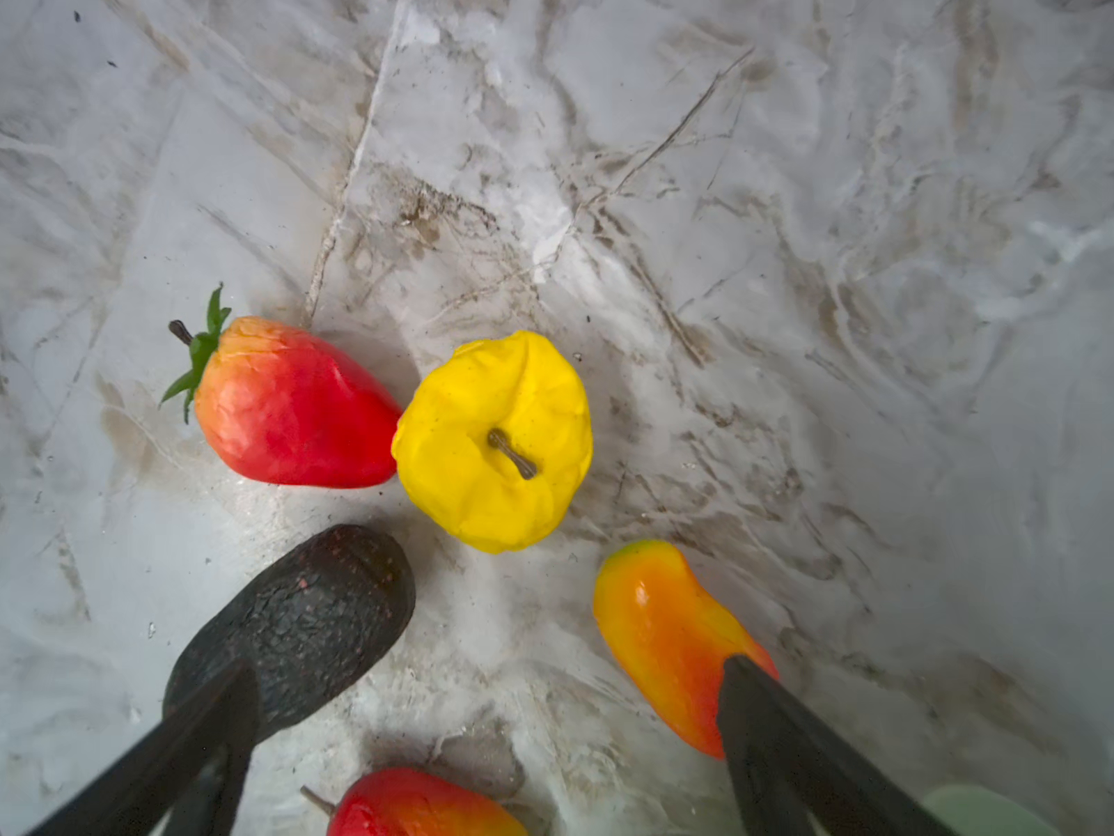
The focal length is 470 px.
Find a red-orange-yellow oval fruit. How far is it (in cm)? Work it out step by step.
Position in the image: (670, 631)
Opposite edges: (635, 683), (723, 607)
Apparent size = √((723 - 635)² + (683 - 607)²) = 116 px
Physical size ≈ 3.9 cm
Distance = focal length · physical size / apparent size = 470 · 3.9 / 116 = 15.8 cm
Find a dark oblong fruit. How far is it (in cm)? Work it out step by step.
Position in the image: (312, 622)
Opposite edges: (243, 588), (338, 692)
Apparent size = √((338 - 243)² + (692 - 588)²) = 141 px
Physical size ≈ 4.3 cm
Distance = focal length · physical size / apparent size = 470 · 4.3 / 141 = 14.3 cm
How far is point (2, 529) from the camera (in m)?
0.19
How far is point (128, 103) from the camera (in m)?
0.20
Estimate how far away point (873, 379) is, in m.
0.20
